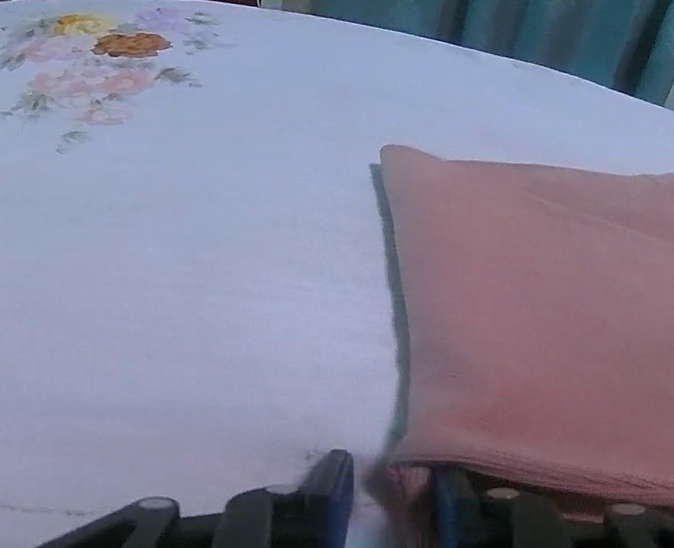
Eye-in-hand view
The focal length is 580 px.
**How far away does the pale lilac bedsheet at x=98, y=272 sit from the point where this was shot in centimetres?**
20.4

**What's the distance from my viewpoint to the point at x=109, y=6 in centimetres?**
48.3

